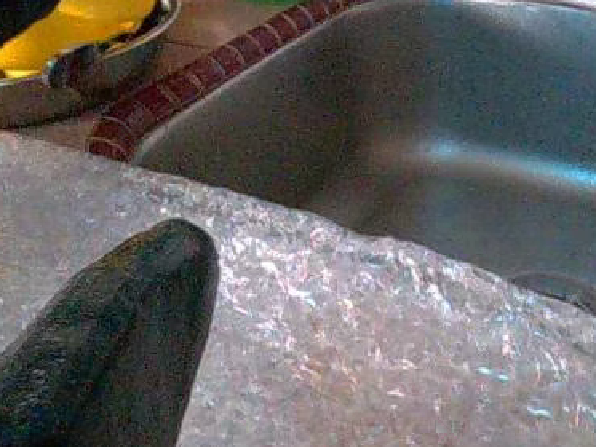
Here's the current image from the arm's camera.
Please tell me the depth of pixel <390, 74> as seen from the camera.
Roughly 48.8 centimeters.
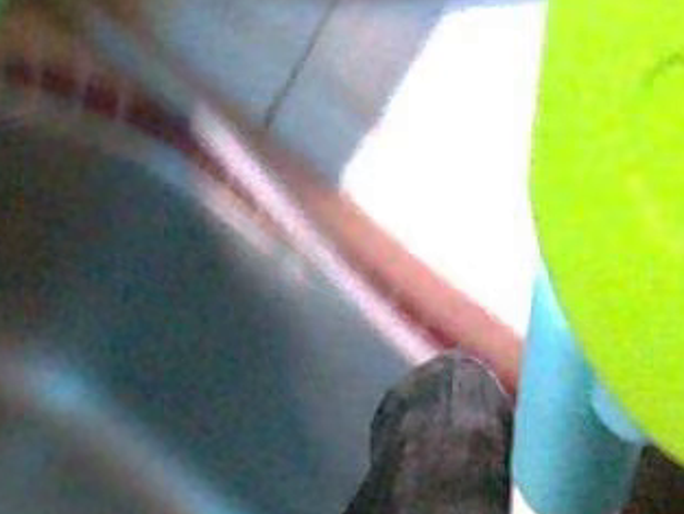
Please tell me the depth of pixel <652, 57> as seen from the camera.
Roughly 4.5 centimeters.
